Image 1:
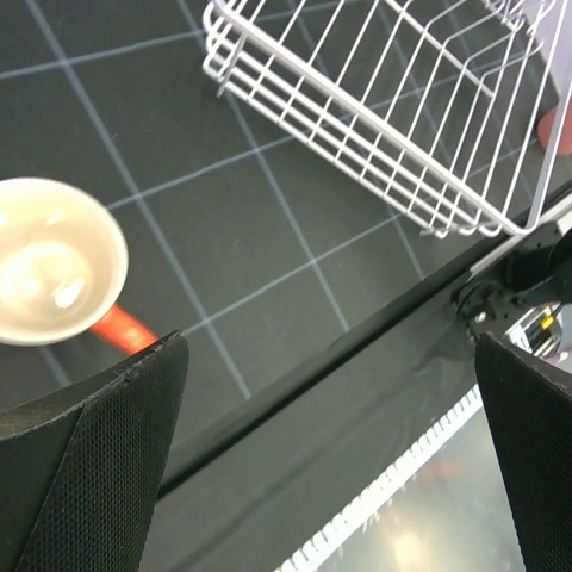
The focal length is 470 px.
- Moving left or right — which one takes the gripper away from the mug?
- Right.
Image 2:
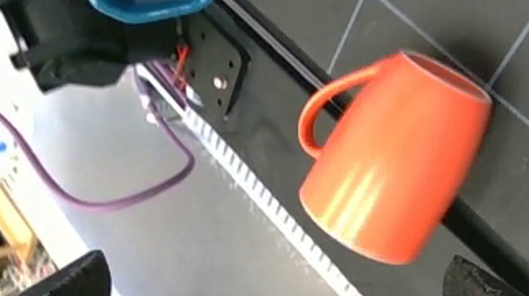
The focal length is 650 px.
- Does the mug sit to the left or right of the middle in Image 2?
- Right.
